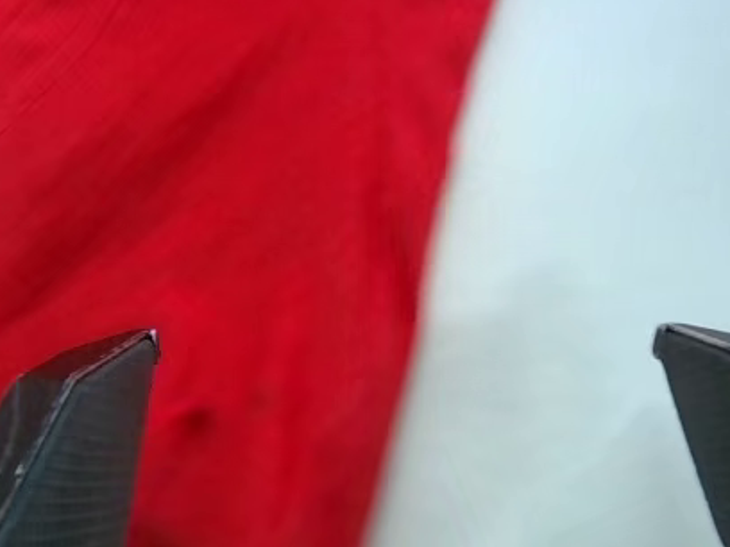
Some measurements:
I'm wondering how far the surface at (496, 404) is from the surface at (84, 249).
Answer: Around 81 millimeters, point to point.
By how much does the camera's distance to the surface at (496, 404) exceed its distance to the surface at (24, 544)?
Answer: by 63 millimeters
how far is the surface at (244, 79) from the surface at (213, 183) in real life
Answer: About 23 millimeters apart.
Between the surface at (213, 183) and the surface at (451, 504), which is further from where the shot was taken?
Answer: I think the surface at (213, 183).
